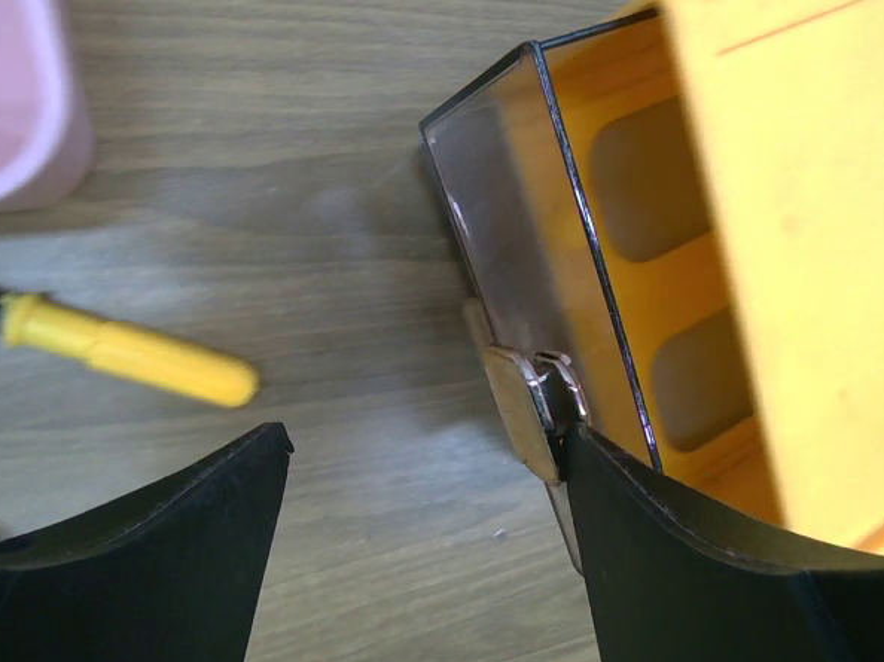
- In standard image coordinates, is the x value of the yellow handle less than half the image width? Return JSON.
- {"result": "yes"}
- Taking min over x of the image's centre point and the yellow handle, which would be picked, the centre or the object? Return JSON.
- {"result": "the object"}
